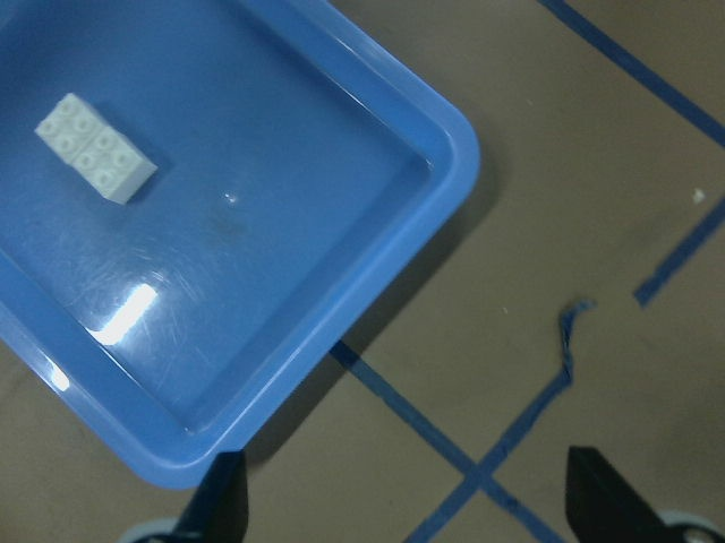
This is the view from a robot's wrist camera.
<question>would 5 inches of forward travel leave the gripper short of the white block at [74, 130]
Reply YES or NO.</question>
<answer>YES.</answer>
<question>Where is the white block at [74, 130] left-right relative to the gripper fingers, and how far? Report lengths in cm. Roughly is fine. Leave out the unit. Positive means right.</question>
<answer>-19</answer>
